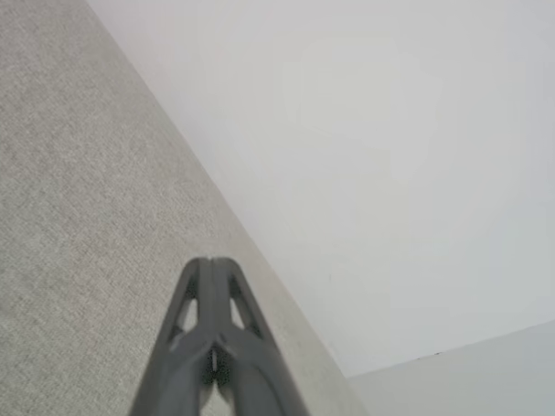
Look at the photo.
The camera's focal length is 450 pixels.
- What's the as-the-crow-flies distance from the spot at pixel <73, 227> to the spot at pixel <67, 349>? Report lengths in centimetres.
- About 6.1 cm
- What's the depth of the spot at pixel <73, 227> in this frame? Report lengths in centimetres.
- About 20.8 cm
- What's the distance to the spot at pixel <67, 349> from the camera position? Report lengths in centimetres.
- About 17.8 cm
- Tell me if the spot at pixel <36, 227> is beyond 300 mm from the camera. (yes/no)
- No
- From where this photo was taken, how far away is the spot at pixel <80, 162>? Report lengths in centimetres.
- About 23.3 cm
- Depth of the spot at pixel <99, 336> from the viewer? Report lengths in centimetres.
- About 19.7 cm
